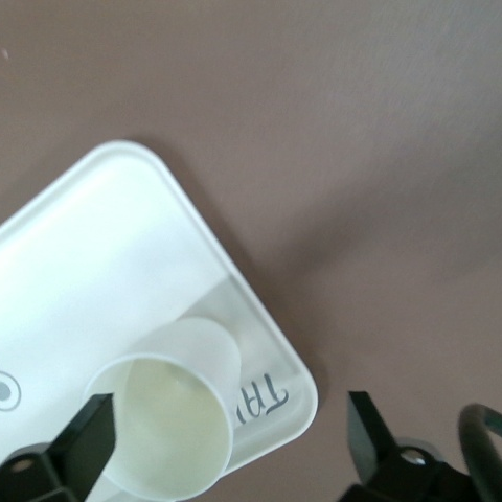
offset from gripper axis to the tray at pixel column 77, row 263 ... 10.6 centimetres left and 4.1 centimetres up
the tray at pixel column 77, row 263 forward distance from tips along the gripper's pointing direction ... 10.6 centimetres
